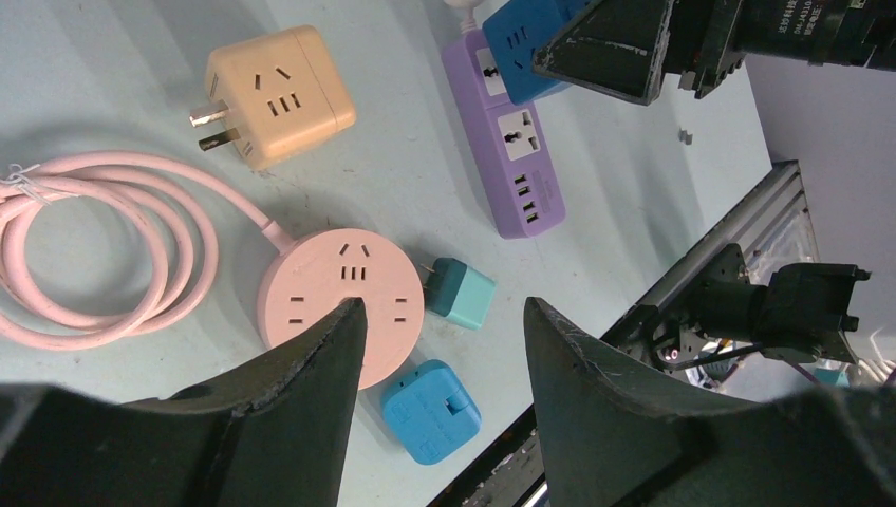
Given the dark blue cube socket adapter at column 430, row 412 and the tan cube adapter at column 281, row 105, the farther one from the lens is the dark blue cube socket adapter.
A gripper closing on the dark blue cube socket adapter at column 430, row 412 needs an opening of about 5.6 centimeters.
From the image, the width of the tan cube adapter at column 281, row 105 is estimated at 7.4 centimeters.
